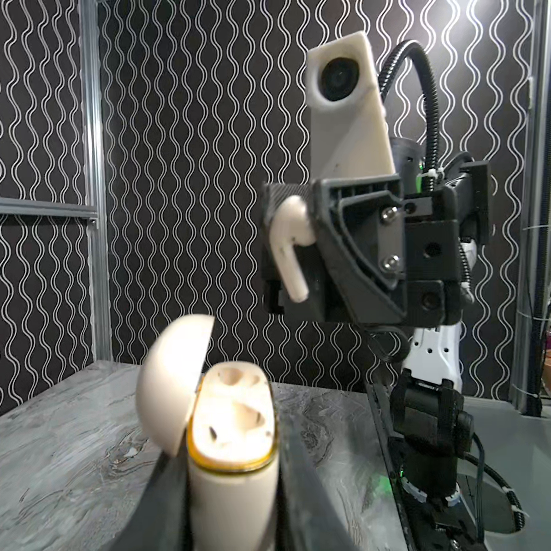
Does the cream earbud appear on the right-hand side relative to the gripper?
yes

How much must you move, and which ways, to put your fingers on the cream charging case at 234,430?
left 0.000 meters, up 0.024 meters, back 0.016 meters

What's the remaining forward stroke to the cream earbud?
0.030 meters

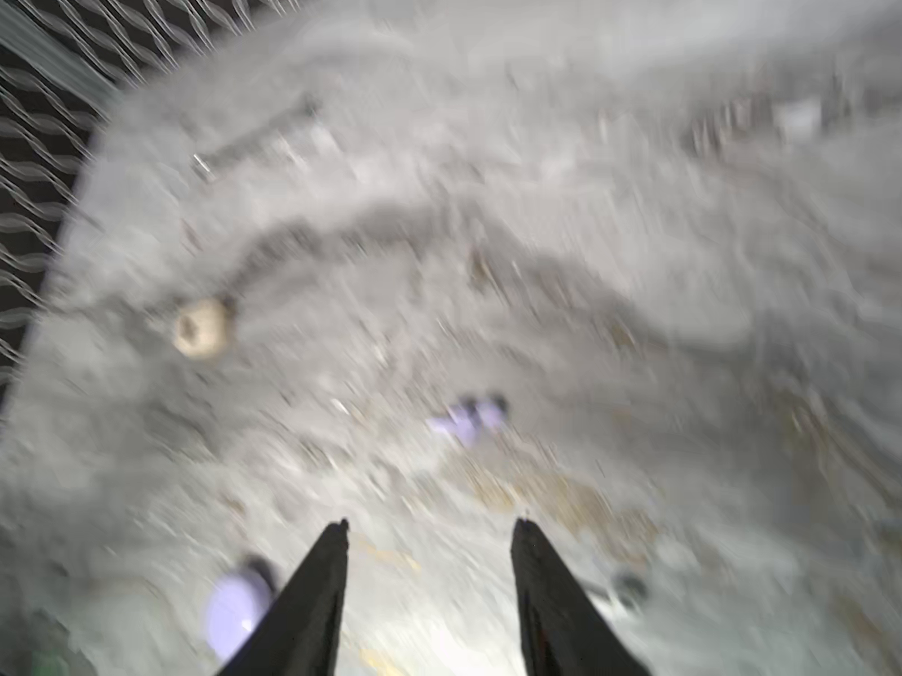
Does the round lavender case at 233,609 appear on the right-hand side relative to the gripper?
no

What's the remaining forward stroke to the round lavender case at 233,609?
0.085 meters

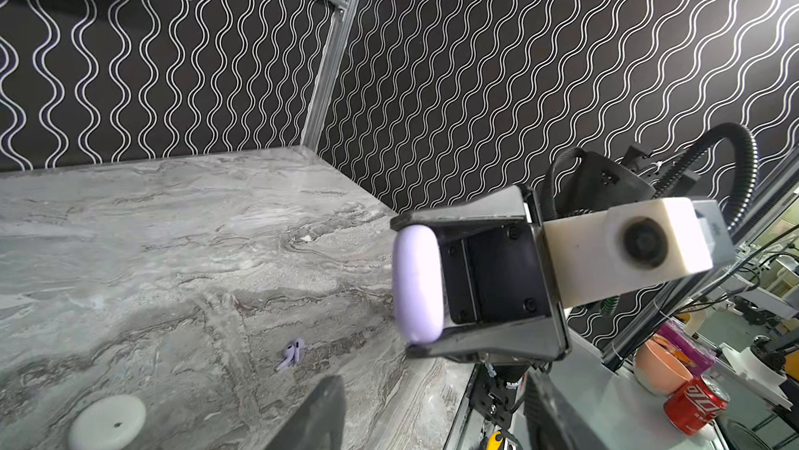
Does the flat round white case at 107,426 appear on the right-hand side relative to the gripper?
no

What's the remaining forward stroke to the flat round white case?
0.114 meters

